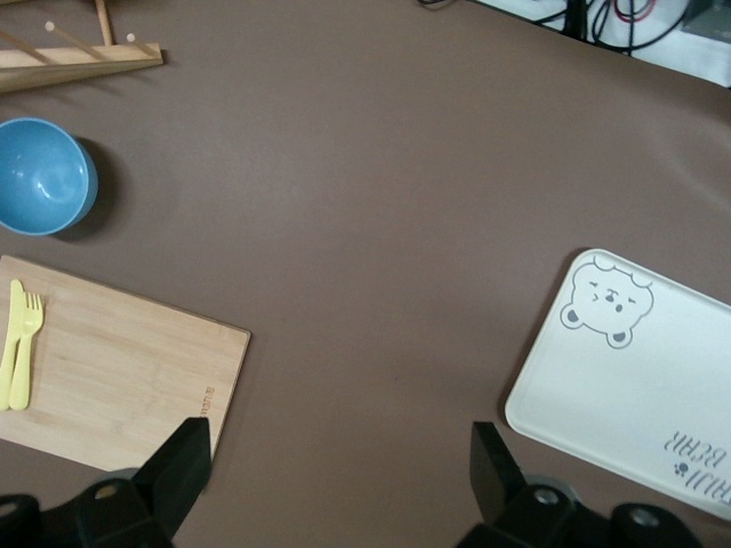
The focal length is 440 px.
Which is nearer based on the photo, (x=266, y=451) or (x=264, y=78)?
(x=264, y=78)

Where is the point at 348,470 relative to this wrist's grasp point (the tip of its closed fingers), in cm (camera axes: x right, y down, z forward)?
(-1.7, 19.9, 43.5)

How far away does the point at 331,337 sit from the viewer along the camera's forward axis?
1.915 feet

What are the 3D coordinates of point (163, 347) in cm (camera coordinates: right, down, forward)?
(-26.6, 8.9, 57.1)

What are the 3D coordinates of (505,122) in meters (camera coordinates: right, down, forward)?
(0.174, -0.199, 0.562)

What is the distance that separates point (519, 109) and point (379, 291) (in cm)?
29.3

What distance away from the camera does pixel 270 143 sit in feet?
1.843

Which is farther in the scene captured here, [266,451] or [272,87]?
[266,451]

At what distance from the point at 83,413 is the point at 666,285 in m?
0.786

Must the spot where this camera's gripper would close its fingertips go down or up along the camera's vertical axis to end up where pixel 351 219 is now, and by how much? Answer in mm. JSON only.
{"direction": "up", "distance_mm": 138}

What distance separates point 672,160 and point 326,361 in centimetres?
52.1

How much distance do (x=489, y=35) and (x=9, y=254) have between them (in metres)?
0.677

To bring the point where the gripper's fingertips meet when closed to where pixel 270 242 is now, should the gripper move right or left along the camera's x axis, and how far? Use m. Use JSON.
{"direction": "left", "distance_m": 0.117}

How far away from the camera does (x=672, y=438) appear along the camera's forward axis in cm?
59.3

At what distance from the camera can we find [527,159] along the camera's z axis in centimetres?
56.7

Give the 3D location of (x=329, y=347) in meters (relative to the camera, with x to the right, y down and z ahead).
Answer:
(-0.052, 0.091, 0.585)

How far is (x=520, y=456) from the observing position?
59.9 cm

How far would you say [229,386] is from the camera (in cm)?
57.6

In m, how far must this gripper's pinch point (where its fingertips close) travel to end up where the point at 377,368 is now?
0.428

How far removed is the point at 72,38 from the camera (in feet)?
1.531

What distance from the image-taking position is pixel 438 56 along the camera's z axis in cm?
55.4

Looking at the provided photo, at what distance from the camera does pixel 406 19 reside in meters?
0.550

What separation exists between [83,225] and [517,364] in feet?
1.959

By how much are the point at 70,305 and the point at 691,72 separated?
33.56 inches
